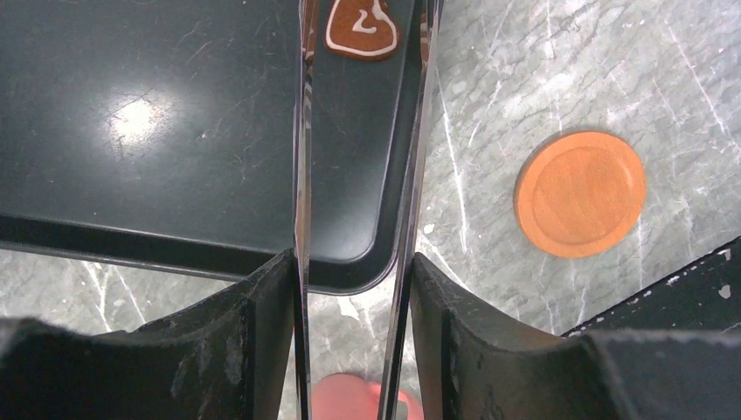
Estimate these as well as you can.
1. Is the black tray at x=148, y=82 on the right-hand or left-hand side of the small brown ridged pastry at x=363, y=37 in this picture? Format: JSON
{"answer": "left"}
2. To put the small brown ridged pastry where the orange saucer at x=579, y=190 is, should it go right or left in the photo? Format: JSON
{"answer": "right"}
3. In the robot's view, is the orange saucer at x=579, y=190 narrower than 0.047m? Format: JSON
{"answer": false}
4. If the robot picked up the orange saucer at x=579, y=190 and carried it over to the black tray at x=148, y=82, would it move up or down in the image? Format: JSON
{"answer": "up"}
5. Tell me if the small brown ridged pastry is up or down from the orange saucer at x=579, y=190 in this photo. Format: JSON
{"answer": "up"}
